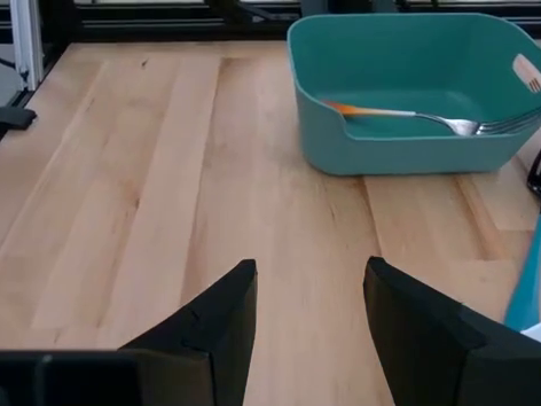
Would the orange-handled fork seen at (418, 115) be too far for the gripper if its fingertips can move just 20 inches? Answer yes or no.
No.
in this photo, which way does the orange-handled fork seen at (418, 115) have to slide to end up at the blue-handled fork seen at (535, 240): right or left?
Right.
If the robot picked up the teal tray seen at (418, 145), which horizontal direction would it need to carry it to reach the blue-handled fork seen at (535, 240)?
Right.
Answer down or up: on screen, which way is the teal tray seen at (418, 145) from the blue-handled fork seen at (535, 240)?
Up.
